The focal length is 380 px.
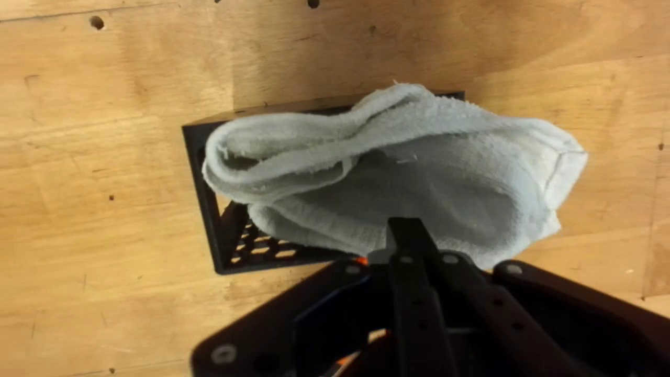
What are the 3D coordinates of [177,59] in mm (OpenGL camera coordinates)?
(-121, 99, -292)

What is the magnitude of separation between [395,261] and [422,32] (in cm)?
23.0

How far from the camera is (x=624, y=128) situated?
330mm

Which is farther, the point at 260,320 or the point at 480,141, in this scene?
the point at 480,141

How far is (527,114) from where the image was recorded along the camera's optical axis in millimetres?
321

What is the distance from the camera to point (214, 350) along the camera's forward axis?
86 mm

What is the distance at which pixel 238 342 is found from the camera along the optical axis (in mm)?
89

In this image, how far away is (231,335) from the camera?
0.299ft

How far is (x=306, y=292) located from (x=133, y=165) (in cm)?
26.0

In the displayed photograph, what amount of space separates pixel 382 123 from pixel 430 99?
2.2 cm

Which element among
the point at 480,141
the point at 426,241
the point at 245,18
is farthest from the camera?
the point at 245,18

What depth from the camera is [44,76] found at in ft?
0.95

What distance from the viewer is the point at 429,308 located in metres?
0.10

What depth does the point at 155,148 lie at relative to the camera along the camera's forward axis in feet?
1.01

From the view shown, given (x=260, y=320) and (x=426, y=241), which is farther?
(x=426, y=241)

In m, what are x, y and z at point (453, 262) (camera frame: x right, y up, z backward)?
(0.038, -0.023, -0.126)

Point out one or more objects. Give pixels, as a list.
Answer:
- black box (201,194)
- grey-white crumpled cloth (445,173)

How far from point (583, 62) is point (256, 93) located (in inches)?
10.48
